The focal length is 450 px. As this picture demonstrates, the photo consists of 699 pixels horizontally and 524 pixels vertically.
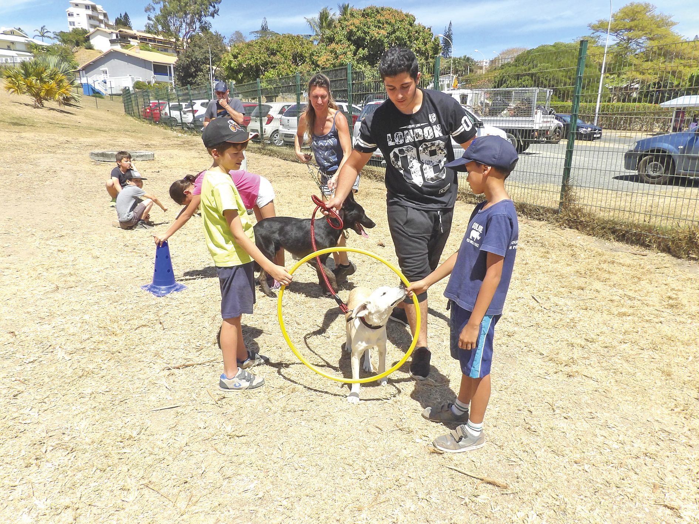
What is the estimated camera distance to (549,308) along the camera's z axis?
464cm

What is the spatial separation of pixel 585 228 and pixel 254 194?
523 cm

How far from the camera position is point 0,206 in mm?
8211

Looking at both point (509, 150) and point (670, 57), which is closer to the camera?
point (509, 150)

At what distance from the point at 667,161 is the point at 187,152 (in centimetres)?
1489

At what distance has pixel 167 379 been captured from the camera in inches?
135

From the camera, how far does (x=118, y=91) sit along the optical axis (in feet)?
223

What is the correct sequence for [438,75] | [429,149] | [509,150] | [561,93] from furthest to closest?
[438,75]
[561,93]
[429,149]
[509,150]

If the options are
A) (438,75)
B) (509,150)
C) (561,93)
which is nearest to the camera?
(509,150)

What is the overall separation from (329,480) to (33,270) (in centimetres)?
482

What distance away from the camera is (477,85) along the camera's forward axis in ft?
28.9

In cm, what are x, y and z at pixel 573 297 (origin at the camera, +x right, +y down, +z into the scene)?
(244, 39, 489)

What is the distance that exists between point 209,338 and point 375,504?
226 cm

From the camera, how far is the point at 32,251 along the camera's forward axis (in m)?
6.04

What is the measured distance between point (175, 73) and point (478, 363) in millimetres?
75384

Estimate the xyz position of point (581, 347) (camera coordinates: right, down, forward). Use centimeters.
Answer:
(203, 75, 390)

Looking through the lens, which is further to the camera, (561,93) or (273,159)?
(273,159)

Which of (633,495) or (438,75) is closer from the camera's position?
(633,495)

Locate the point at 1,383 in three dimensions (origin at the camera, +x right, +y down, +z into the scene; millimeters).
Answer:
(-2557, 894, 3285)

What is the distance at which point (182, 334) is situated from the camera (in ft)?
13.5

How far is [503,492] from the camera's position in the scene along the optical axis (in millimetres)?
2436

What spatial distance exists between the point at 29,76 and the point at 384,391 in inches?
1257

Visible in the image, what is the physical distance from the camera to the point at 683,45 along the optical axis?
18.5 feet
